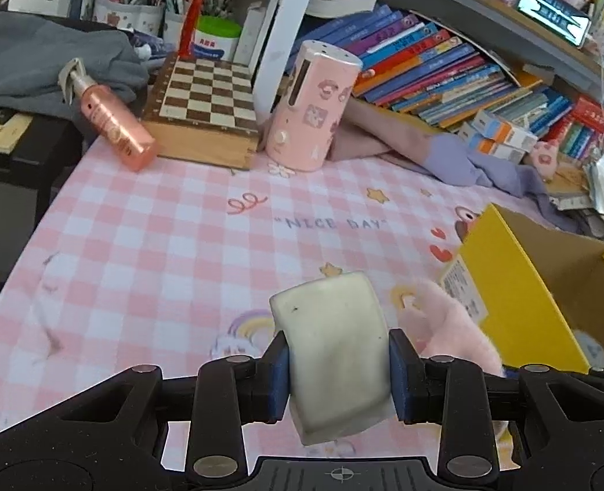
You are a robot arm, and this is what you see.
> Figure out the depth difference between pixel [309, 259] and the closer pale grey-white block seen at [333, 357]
31.2 centimeters.
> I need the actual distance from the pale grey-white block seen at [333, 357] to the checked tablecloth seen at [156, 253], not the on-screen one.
About 28.5 centimeters.
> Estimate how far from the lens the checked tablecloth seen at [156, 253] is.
37.8 centimeters or so.
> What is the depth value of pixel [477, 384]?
The depth is 8.5 centimeters.
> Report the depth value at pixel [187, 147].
Pixel [187, 147] sits about 49.0 centimeters away.
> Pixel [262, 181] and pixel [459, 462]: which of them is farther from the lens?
Probably pixel [262, 181].
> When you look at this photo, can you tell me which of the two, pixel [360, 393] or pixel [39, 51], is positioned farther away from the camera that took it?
Pixel [39, 51].
